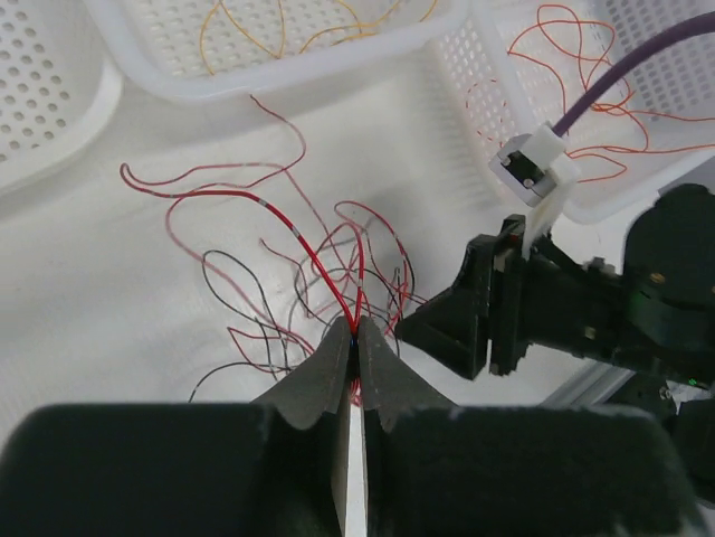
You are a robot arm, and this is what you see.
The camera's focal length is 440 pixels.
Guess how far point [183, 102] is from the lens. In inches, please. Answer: around 9.8 inches
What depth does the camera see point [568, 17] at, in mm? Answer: around 519 millimetres
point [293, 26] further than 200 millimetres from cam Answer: yes
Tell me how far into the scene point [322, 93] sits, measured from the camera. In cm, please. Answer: around 39.6 centimetres
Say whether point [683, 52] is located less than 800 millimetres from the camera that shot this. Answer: yes
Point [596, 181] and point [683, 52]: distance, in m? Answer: around 0.224 metres
